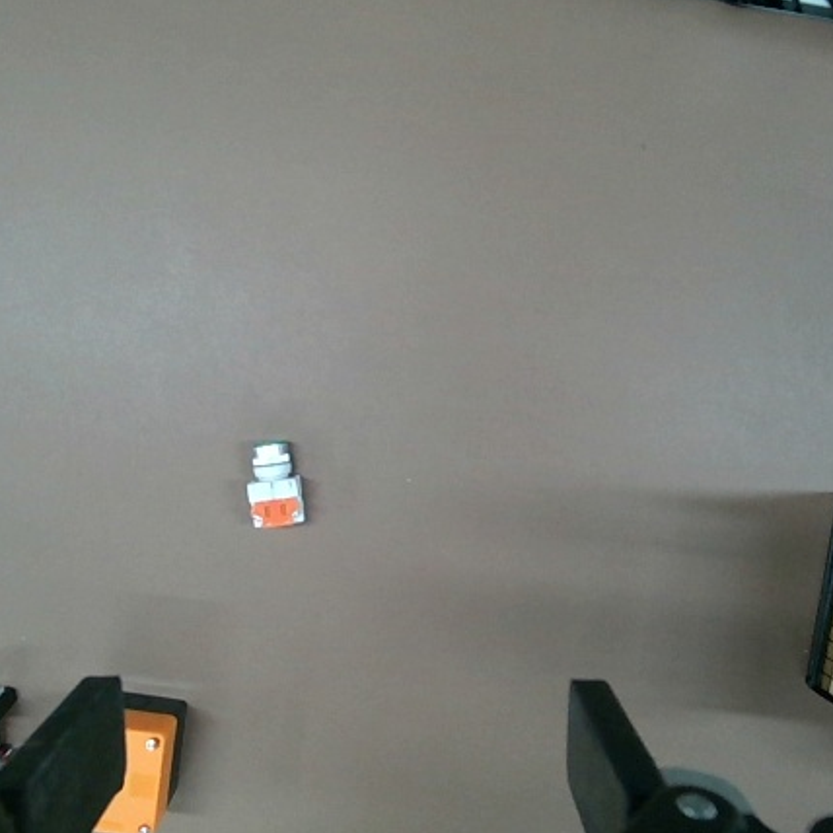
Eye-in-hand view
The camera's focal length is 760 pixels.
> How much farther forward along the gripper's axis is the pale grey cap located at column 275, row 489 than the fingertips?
15.4 in
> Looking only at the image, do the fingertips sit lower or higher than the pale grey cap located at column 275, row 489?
lower
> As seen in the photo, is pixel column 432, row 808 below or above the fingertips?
below
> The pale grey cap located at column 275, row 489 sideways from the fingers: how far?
left by 3.0 in
